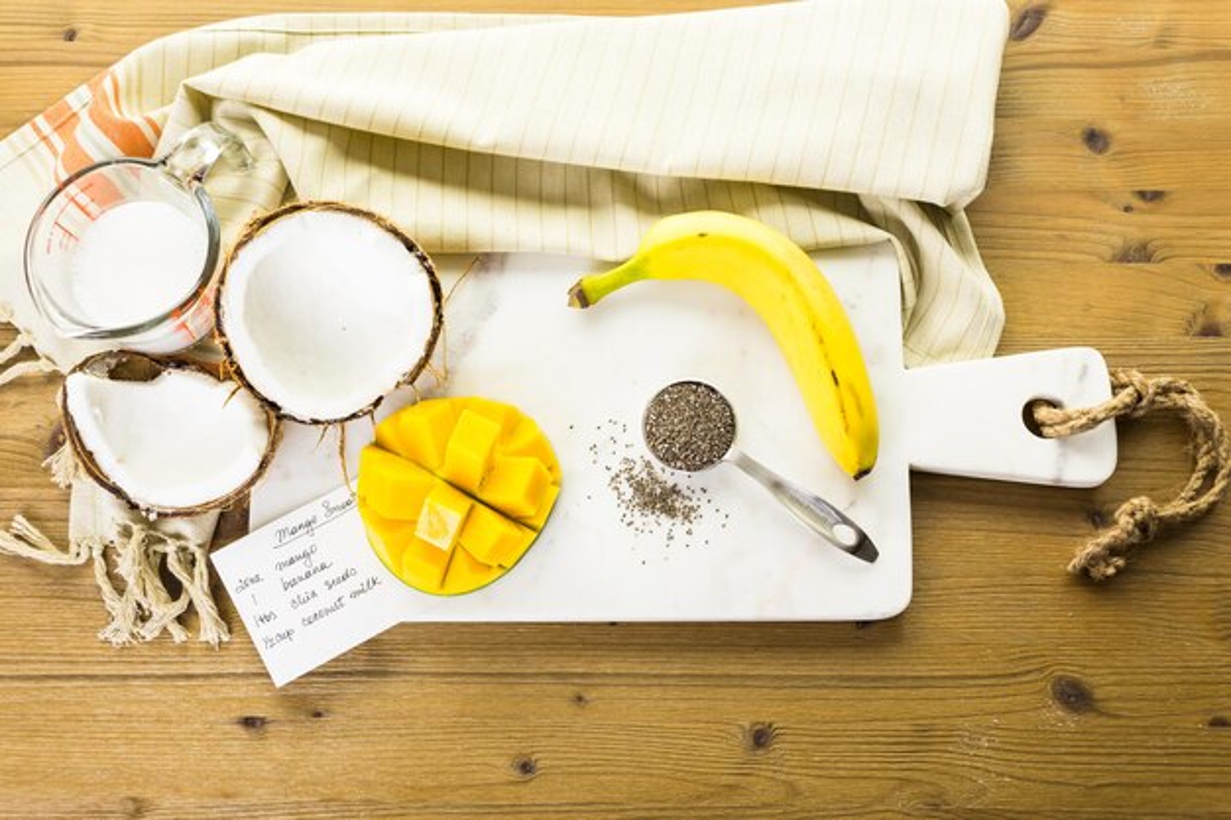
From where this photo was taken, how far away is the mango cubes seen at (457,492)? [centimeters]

76.3 centimeters

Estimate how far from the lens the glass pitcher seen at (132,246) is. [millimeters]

772 millimeters

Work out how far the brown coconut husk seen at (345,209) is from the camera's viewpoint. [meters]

0.757 meters

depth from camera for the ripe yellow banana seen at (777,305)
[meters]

0.771 meters

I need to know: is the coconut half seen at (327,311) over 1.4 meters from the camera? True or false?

false

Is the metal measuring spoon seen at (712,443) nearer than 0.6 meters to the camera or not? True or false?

false

